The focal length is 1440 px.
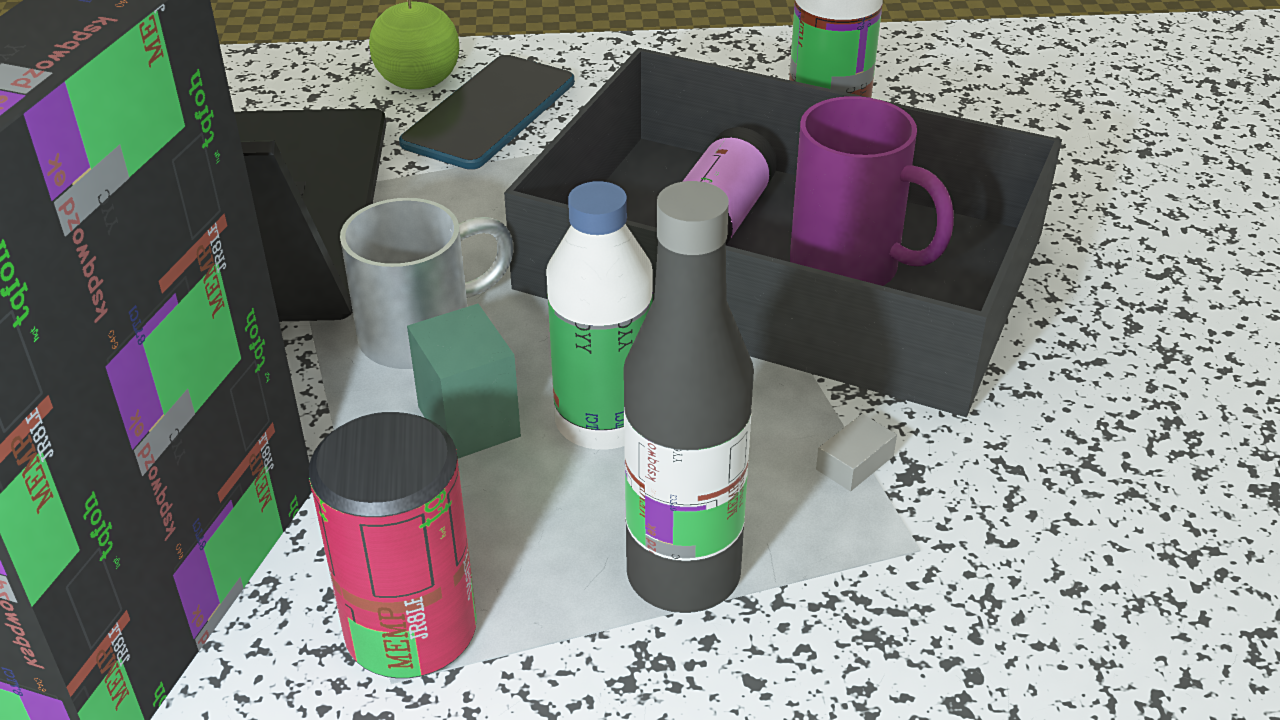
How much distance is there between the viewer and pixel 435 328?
2.646ft

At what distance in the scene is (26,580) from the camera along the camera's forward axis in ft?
1.874

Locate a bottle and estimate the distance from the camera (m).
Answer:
(687,415), 0.642 m

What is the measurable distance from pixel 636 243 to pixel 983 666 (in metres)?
0.278

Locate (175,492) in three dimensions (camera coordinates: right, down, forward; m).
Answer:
(-0.213, 0.061, 0.663)

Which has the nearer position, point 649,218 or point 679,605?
point 679,605

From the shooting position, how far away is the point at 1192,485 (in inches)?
31.48

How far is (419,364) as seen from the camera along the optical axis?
2.657ft

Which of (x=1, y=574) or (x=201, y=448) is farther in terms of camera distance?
(x=201, y=448)

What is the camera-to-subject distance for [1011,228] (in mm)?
978

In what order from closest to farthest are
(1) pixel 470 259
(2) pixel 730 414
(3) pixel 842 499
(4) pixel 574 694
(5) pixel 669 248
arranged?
(5) pixel 669 248
(2) pixel 730 414
(4) pixel 574 694
(3) pixel 842 499
(1) pixel 470 259

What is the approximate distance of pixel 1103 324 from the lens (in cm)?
90.7

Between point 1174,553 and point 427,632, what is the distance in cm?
39.2

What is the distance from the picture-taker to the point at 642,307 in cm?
76.9

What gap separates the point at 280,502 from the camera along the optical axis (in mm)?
764

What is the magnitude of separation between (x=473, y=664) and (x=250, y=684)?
0.108 m

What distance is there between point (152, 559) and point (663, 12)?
6.558ft

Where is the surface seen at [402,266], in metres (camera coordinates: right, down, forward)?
(-0.136, -0.053, 0.824)
